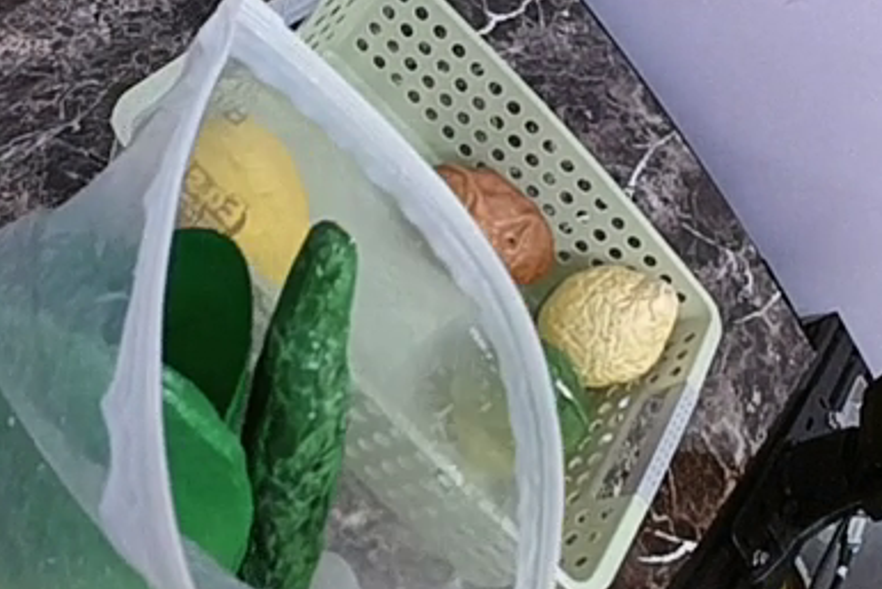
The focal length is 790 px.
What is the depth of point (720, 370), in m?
0.551
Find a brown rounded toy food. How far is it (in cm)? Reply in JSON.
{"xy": [516, 228], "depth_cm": 41.7}
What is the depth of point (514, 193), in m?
0.424
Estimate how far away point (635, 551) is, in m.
0.449
